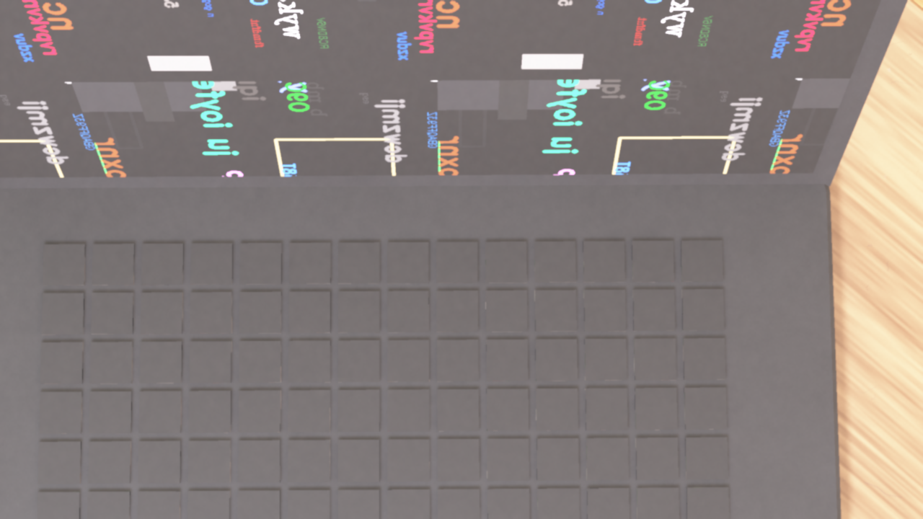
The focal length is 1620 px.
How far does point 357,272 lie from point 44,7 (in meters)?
0.16

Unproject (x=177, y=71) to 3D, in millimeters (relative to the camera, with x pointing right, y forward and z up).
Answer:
(-98, 557, 65)

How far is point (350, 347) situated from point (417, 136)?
3.43 inches

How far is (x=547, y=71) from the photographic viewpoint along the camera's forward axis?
1.836ft

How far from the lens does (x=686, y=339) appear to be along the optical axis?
62.4cm

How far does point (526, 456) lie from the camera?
2.027 feet

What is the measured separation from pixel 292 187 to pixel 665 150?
0.475 ft

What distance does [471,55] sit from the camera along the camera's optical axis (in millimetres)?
550

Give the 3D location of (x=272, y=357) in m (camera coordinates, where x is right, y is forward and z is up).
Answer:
(-0.072, 0.622, -0.038)

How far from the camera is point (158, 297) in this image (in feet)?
2.05

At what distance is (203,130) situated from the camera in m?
0.59

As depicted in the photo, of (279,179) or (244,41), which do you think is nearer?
(244,41)

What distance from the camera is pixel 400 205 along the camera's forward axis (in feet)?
2.07

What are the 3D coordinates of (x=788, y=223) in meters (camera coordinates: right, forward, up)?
(0.127, 0.630, 0.014)

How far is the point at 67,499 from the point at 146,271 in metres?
0.09

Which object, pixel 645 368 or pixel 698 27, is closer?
pixel 698 27

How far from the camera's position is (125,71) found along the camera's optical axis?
557 mm

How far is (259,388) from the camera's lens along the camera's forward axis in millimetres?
621

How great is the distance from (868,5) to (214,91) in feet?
0.74

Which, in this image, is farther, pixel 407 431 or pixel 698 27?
pixel 407 431

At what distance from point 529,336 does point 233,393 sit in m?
0.12
